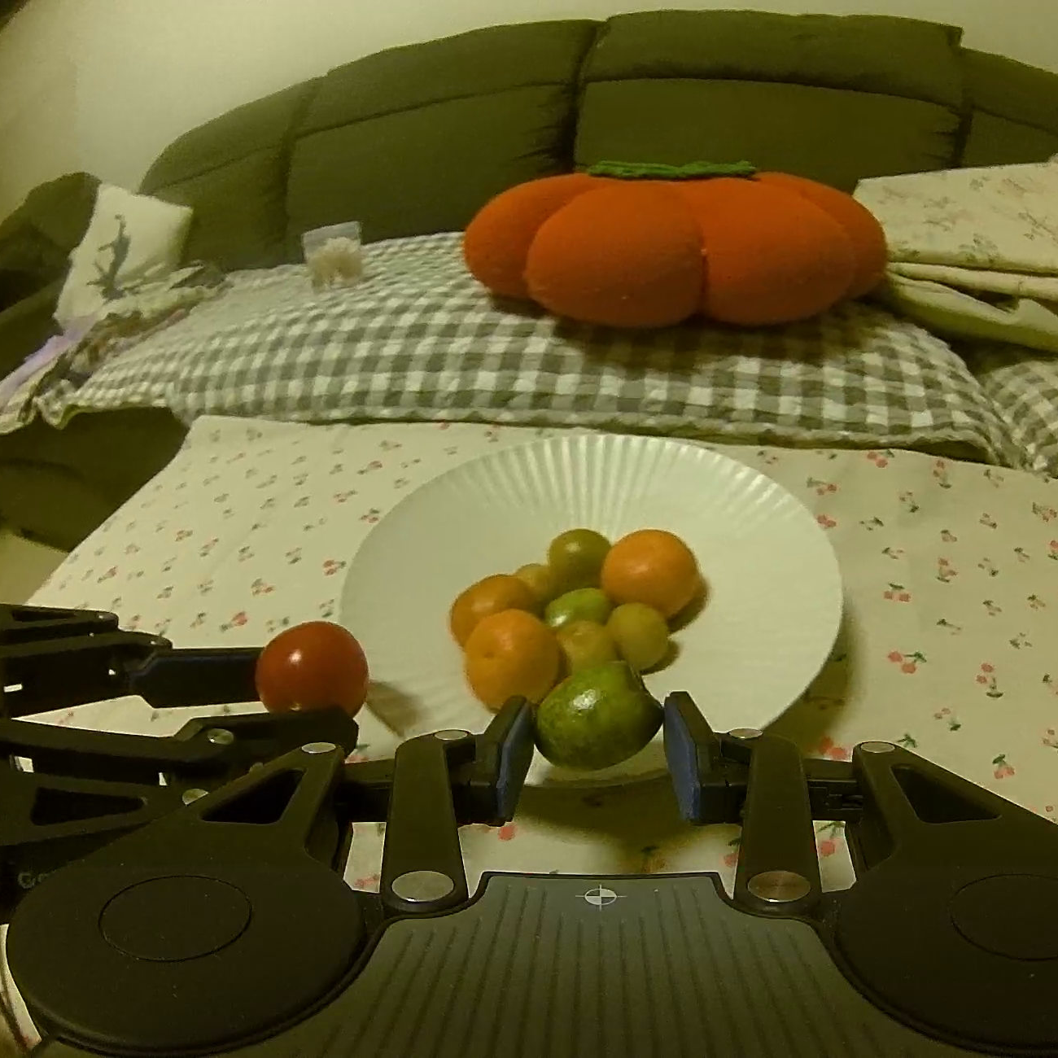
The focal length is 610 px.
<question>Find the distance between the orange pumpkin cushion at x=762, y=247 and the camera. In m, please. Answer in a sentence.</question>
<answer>Measured from the camera, the orange pumpkin cushion at x=762, y=247 is 0.358 metres away.</answer>
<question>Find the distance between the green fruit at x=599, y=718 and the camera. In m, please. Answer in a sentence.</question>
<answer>Measured from the camera, the green fruit at x=599, y=718 is 0.130 metres away.</answer>
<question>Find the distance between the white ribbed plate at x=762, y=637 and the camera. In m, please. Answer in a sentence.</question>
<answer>Measured from the camera, the white ribbed plate at x=762, y=637 is 0.232 metres away.</answer>
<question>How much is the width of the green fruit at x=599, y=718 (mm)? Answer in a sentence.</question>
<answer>The width across the green fruit at x=599, y=718 works out to 28 millimetres.</answer>
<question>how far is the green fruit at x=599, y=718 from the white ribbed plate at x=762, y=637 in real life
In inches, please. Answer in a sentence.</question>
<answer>The real-world distance between the white ribbed plate at x=762, y=637 and the green fruit at x=599, y=718 is approximately 4.7 inches.</answer>
